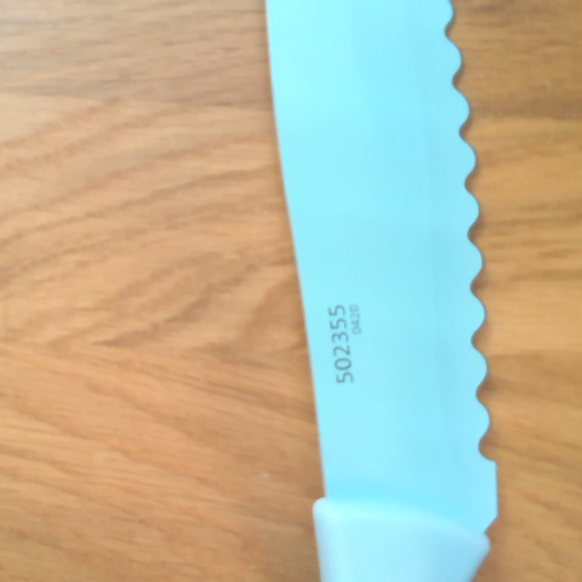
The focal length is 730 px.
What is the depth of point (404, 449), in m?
0.13
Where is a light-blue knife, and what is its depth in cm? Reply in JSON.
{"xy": [382, 268], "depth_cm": 13.7}
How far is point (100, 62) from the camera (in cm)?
14.3
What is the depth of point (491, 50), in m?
0.14
